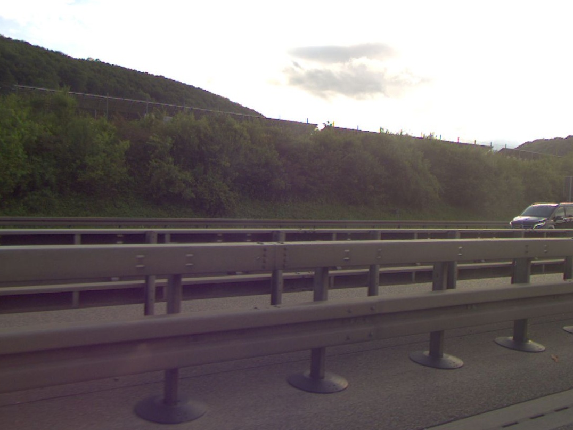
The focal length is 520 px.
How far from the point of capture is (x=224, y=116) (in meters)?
31.7

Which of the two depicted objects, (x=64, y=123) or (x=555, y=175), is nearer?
(x=64, y=123)

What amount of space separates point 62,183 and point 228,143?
356 inches

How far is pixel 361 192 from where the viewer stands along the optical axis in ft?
114

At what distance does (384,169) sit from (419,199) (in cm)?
331

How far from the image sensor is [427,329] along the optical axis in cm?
497

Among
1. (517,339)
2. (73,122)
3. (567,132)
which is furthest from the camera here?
(567,132)

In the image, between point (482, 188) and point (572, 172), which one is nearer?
point (482, 188)

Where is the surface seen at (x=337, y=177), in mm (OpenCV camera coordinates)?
(3325, -2372, 34536)

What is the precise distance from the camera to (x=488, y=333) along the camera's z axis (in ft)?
19.7

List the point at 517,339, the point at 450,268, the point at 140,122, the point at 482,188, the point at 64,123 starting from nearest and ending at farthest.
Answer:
the point at 517,339, the point at 450,268, the point at 64,123, the point at 140,122, the point at 482,188

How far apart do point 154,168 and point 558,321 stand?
70.9ft

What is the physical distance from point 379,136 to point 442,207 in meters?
6.72

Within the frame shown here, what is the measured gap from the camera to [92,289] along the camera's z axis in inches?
180

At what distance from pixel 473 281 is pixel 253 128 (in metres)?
29.7

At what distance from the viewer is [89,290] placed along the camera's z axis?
4544mm

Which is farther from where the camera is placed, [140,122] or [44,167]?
[140,122]

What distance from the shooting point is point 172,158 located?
2828 cm

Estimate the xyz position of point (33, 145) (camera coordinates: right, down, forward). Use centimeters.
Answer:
(-1221, -324, 2475)

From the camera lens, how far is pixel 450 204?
130 ft

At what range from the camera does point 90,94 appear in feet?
107

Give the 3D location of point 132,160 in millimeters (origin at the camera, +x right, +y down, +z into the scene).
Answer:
(-8064, -2767, 27105)

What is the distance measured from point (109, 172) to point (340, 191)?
50.6ft
